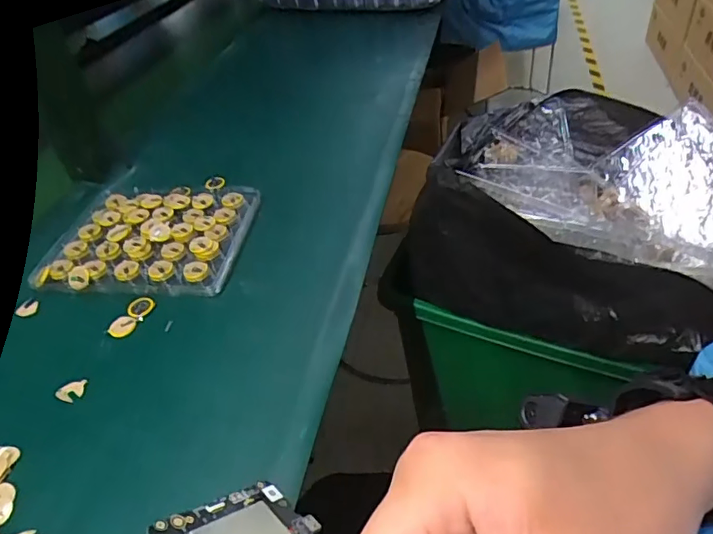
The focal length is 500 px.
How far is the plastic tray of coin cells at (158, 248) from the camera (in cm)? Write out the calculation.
Edges: (29, 284), (260, 194)
Physical size ≈ 23.0 cm
Size in pixels = √((260 − 29)² + (284 − 194)²) = 248 px
Distance from the camera = focal length × physical size / size in pixels = 500 × 23.0 / 248 = 46.4 cm
